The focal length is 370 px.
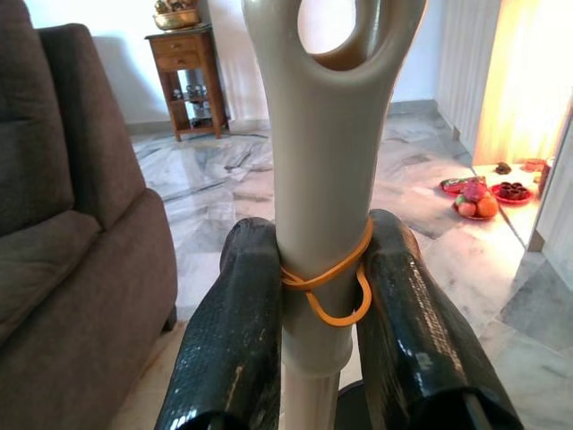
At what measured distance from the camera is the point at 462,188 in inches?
56.94

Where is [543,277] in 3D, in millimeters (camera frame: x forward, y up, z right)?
(1088, -193, 759)

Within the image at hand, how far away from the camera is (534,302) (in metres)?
1.010

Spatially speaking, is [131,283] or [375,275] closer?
[375,275]

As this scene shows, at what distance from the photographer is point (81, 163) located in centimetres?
77.2

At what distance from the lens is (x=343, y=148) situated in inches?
2.52

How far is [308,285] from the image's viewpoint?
77 mm

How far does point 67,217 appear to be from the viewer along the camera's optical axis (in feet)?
2.457

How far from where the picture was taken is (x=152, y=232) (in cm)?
86.4

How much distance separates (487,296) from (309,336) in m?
1.129

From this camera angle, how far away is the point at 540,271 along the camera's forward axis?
1.106 metres

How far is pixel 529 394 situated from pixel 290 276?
974 mm

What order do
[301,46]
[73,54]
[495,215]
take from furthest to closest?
[495,215]
[73,54]
[301,46]

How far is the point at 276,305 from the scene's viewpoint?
64 mm

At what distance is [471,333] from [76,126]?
2.887ft

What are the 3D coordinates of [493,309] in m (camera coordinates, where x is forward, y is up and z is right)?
(1.004, -0.267, 0.565)

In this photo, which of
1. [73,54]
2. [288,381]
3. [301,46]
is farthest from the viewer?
[73,54]

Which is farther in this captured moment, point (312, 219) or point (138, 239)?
point (138, 239)

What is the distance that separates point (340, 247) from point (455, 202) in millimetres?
1474

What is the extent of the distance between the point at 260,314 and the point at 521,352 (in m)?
1.050

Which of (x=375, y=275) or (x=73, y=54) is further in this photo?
(x=73, y=54)

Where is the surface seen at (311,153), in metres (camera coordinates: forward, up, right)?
(0.065, 0.011, 0.004)
